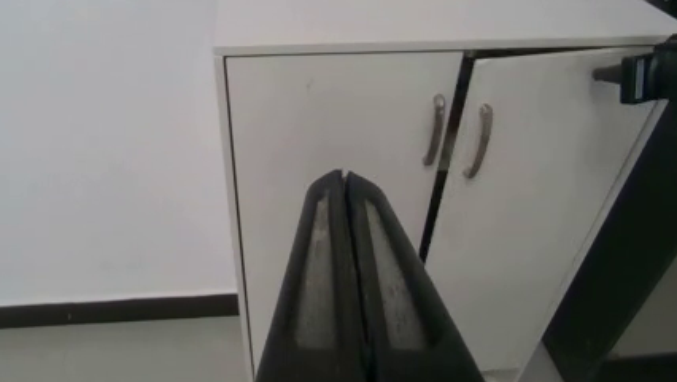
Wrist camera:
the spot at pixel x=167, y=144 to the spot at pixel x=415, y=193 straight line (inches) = 16.1
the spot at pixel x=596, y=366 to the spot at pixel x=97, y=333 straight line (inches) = 36.4
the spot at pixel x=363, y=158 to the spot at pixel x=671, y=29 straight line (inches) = 12.4
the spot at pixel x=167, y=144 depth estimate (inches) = 31.2
